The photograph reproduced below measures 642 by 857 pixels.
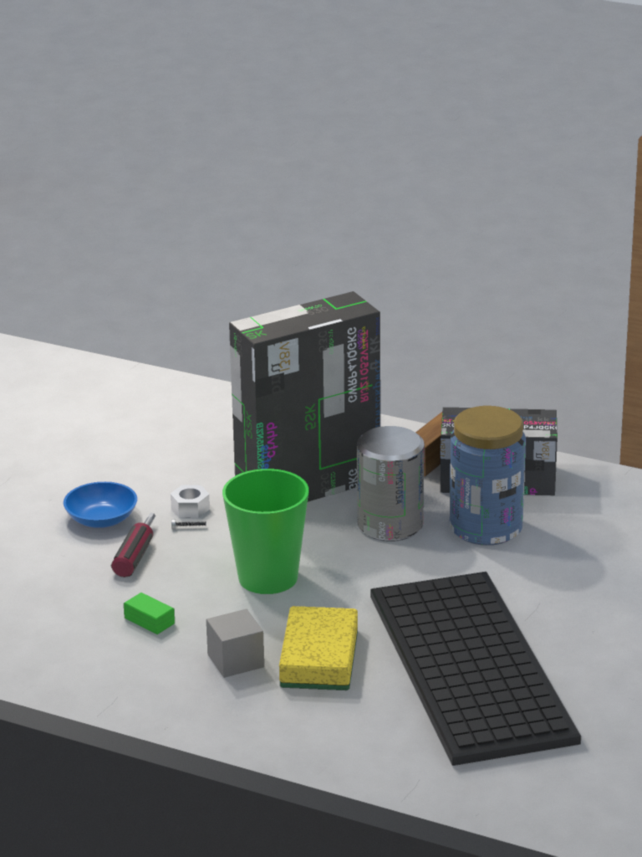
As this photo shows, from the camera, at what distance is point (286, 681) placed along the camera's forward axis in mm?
2308

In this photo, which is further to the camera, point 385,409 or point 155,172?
point 155,172

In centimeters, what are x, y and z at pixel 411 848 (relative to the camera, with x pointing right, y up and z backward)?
(5.9, -27.3, -149.8)

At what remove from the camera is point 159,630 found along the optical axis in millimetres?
2396

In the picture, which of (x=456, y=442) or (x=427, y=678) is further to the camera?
(x=456, y=442)

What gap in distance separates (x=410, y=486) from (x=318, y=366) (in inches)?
6.64

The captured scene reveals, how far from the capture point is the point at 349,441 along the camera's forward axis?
2616mm

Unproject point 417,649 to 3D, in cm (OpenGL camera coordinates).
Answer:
(9.8, -22.4, -233.9)

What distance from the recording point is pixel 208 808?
5.125 ft

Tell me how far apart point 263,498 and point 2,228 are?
3.23m

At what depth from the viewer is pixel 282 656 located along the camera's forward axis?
2312 millimetres

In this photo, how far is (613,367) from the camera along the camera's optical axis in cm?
491.3

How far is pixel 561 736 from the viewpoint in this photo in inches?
87.16

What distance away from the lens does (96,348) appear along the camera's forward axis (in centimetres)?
502.4

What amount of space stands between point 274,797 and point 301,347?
1049 millimetres

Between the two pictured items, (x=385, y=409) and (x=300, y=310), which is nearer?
(x=300, y=310)

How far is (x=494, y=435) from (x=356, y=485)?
23.5cm
